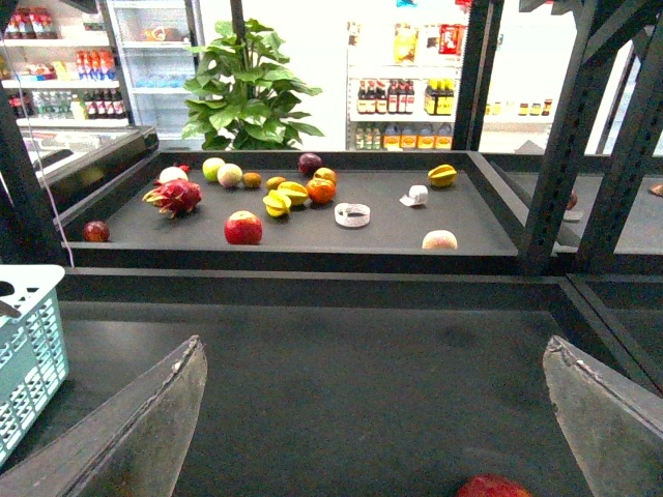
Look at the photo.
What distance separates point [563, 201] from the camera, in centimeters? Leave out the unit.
74.2
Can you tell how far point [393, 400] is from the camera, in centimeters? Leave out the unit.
63.4
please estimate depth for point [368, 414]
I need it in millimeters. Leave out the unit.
613
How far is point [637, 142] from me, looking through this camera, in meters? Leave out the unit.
0.678
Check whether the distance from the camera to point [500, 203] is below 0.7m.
No
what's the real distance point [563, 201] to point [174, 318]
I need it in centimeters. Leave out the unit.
76.1
